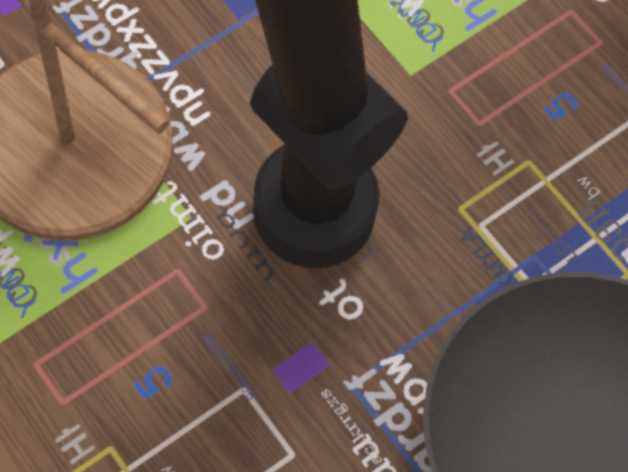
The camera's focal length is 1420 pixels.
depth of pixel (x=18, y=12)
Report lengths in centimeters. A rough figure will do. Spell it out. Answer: Ninety-two centimetres
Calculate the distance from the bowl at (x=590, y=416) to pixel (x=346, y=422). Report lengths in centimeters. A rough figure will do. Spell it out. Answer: Fourteen centimetres
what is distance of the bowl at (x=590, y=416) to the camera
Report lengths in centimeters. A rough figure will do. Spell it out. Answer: Eighty-three centimetres
